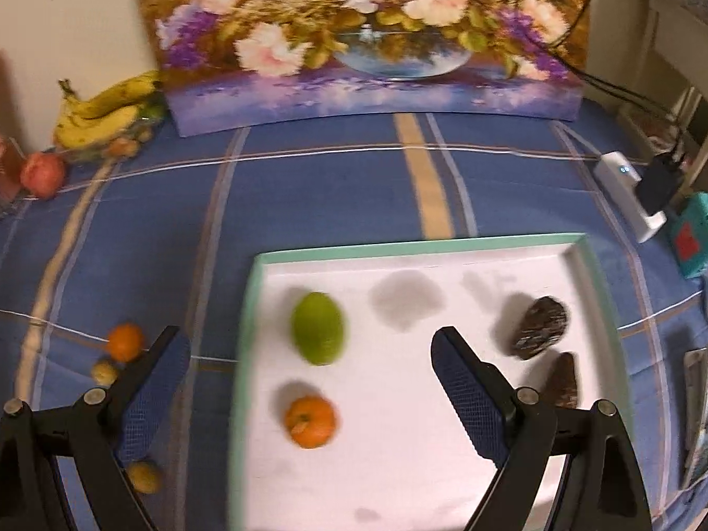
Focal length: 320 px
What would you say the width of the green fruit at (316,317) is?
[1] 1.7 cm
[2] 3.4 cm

2

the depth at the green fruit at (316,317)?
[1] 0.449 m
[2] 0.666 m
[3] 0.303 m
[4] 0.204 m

4

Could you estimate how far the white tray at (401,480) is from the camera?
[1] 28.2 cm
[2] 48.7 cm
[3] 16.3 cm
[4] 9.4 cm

3

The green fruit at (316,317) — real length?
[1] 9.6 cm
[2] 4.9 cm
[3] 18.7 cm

2

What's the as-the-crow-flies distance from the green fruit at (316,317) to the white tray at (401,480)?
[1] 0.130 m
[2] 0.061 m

1

